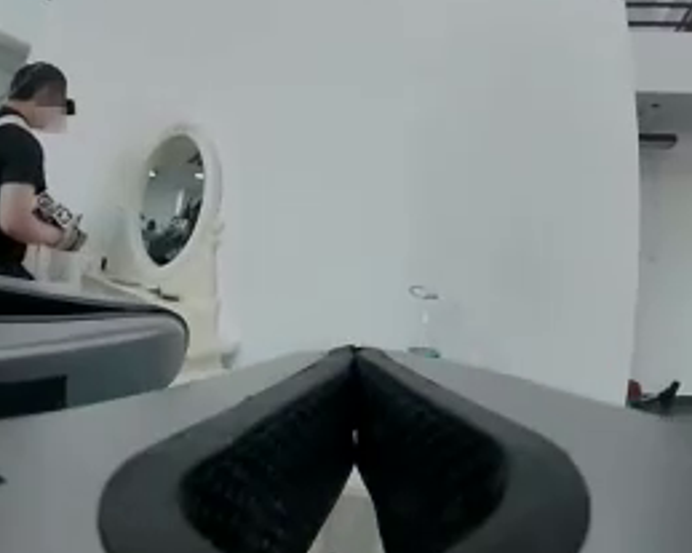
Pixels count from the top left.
deeper object, the point at x=12, y=28 vs the point at x=508, y=76: point at x=12, y=28
the point at x=452, y=220 distance to camera (metres): 1.107
camera range to the point at x=479, y=116 (metres): 1.090
